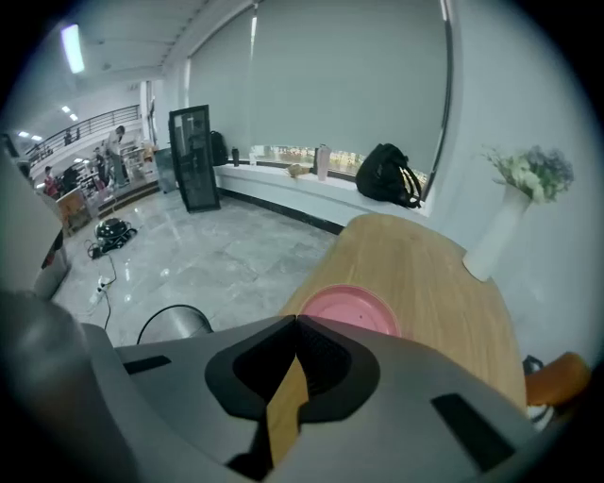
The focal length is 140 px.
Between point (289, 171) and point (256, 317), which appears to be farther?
point (289, 171)

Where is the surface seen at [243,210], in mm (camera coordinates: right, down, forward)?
(-567, -350, 1396)

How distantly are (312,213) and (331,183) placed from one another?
288 millimetres

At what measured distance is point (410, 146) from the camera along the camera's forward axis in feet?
2.339

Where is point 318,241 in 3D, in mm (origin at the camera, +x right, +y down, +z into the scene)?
(143, -21, 1046)

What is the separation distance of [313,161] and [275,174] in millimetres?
363

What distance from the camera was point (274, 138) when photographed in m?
1.189

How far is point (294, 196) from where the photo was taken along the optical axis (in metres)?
1.174

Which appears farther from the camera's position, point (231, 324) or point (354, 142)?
point (354, 142)

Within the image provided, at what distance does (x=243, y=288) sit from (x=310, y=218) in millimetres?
779

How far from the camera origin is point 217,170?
1586 mm

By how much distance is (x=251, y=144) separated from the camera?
1355 mm

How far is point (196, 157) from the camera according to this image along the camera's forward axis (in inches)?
41.47

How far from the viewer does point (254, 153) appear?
4.558 ft

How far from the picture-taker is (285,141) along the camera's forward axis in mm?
1153

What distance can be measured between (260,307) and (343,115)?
135.7cm

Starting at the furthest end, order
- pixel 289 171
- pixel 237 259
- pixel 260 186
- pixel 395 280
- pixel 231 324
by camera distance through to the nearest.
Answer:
pixel 260 186 → pixel 289 171 → pixel 237 259 → pixel 231 324 → pixel 395 280

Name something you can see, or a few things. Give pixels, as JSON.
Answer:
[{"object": "plate", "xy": [349, 309]}]
